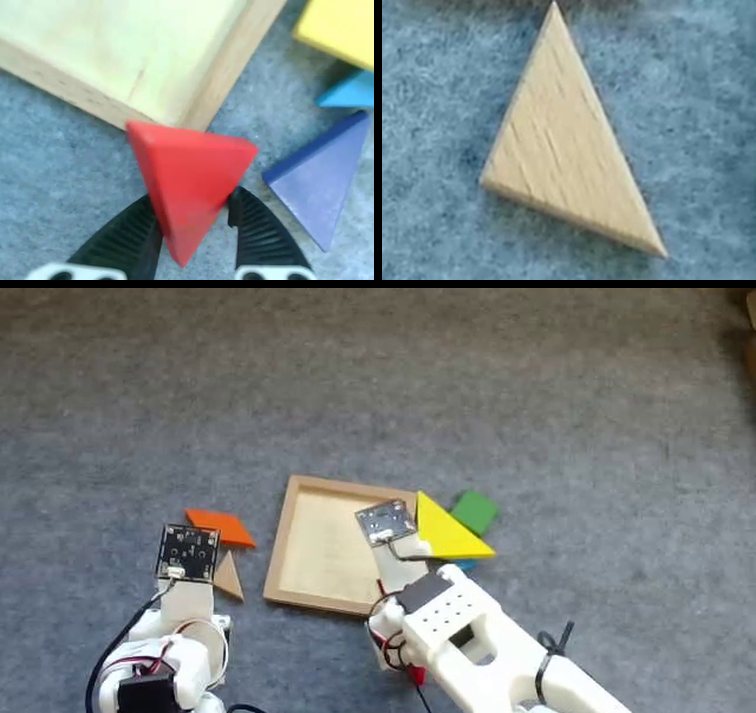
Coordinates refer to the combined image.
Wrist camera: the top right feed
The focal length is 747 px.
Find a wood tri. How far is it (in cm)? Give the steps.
Pixel: (569, 143)
Edges: (483, 185), (612, 128)
Size in the image = √((612 − 483)² + (185 − 128)²) = 141 px
True size ≈ 2.4 cm
Depth = focal length × true size ÷ size in the image = 747 × 2.4 ÷ 141 = 12.7 cm
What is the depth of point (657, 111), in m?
0.136
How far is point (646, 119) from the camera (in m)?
0.136
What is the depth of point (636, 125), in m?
0.136
